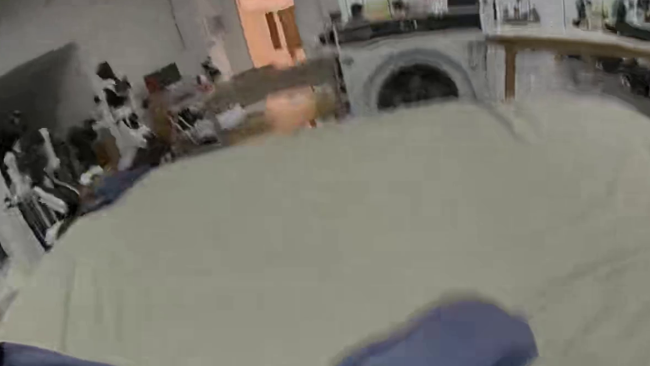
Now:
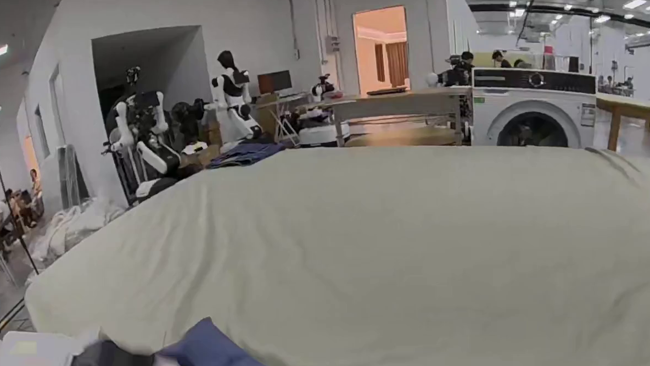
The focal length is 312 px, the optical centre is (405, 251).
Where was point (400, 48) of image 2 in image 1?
[290, 12]
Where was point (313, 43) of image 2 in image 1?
[196, 27]
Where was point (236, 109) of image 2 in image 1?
[124, 120]
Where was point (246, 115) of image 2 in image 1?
[135, 123]
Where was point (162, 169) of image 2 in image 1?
[62, 209]
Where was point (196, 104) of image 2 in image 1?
[86, 125]
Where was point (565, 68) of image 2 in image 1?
[443, 9]
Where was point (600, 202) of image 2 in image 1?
[468, 187]
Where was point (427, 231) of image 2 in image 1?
[233, 292]
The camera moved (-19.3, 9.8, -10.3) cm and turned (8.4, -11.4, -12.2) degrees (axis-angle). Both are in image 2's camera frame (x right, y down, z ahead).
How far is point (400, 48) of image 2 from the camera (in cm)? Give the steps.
Match in image 1: (290, 12)
Lens distortion: too large to triangulate
Depth by eye: about 550.5 cm
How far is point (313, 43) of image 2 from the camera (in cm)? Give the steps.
Match in image 1: (196, 27)
Lens distortion: too large to triangulate
Depth by eye: about 502.2 cm
